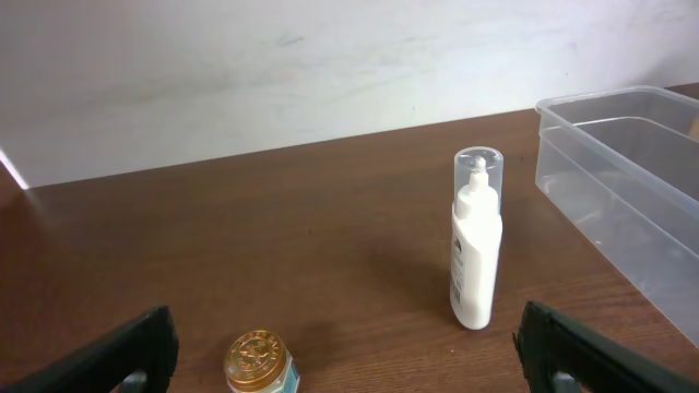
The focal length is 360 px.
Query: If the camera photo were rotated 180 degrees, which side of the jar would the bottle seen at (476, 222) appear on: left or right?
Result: left
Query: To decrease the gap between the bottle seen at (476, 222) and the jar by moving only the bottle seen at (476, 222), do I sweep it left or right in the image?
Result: left
